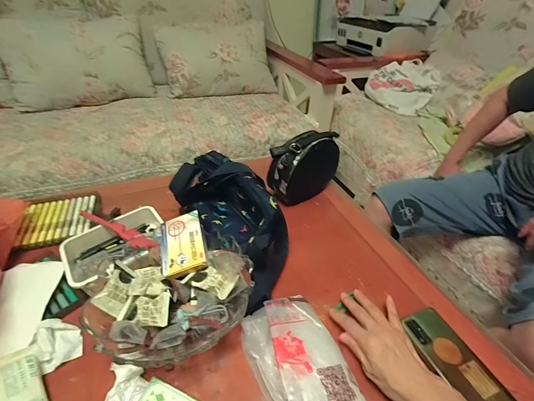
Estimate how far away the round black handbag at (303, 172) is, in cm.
67.9
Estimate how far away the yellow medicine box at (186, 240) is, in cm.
45.0
